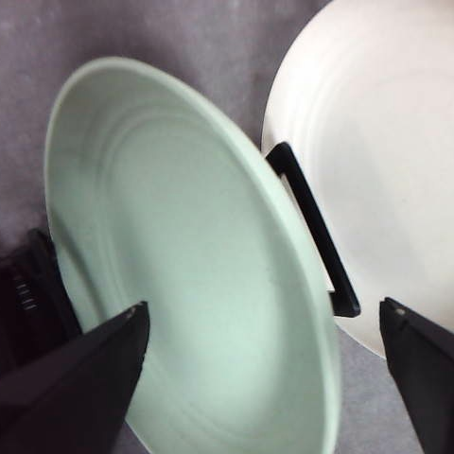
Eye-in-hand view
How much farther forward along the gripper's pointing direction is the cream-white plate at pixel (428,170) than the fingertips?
4.1 inches

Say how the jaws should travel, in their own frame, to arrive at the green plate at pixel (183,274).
1.6 inches to the left, then 0.9 inches down, then 2.9 inches forward

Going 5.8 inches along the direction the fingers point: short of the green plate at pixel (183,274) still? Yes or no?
no

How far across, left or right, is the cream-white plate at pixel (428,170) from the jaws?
3.4 inches to the right

